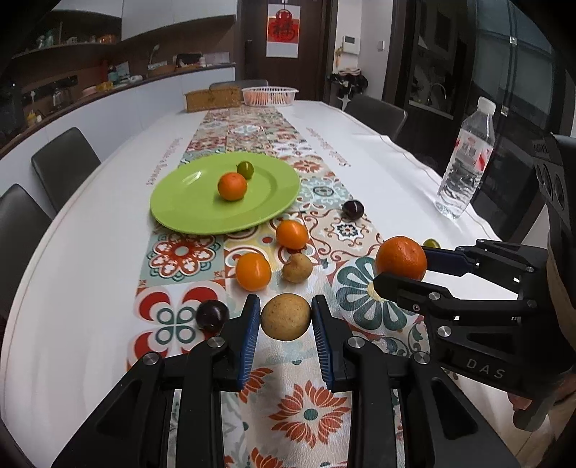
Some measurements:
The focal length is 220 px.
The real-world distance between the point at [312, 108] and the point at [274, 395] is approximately 1043 millimeters.
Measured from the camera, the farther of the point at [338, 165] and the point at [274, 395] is the point at [338, 165].
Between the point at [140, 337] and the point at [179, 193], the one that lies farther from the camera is the point at [179, 193].
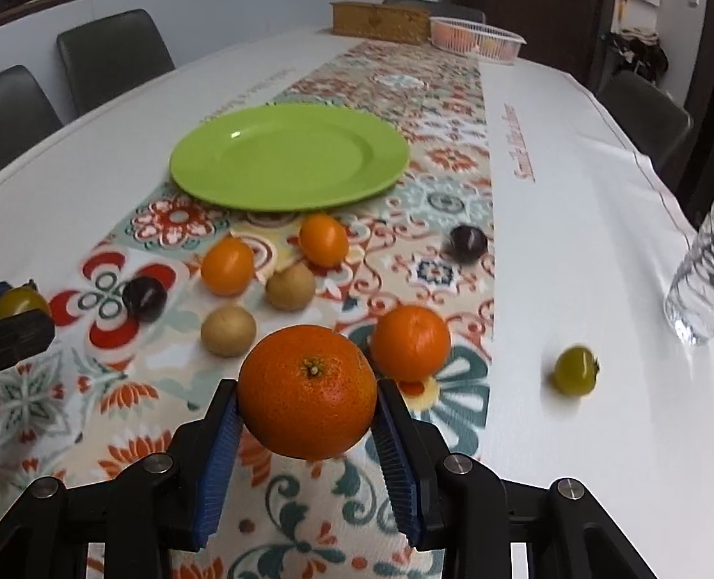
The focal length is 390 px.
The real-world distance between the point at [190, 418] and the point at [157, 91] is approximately 588 millimeters.
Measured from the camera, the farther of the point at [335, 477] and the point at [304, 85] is the point at [304, 85].
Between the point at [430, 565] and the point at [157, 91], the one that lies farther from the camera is the point at [157, 91].
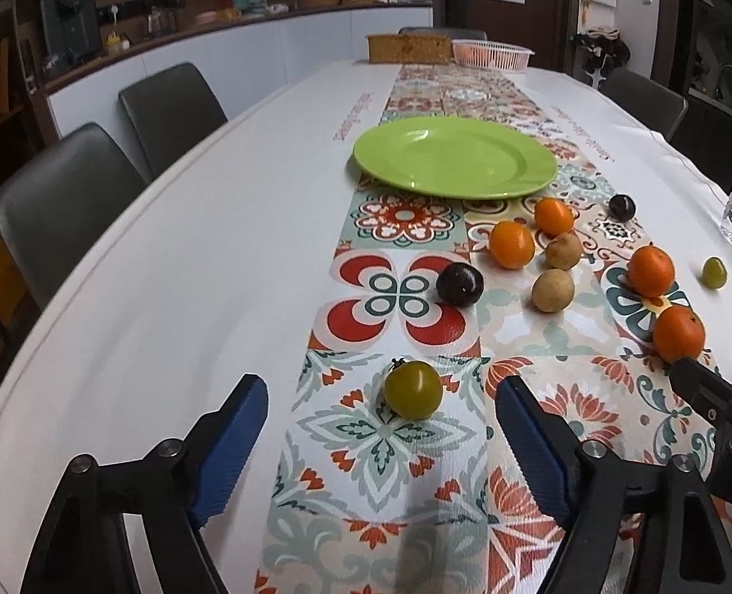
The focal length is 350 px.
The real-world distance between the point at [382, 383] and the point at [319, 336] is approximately 49 millimeters.
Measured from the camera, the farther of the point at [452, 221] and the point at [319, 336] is the point at [452, 221].
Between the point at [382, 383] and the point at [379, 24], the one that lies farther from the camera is the point at [379, 24].
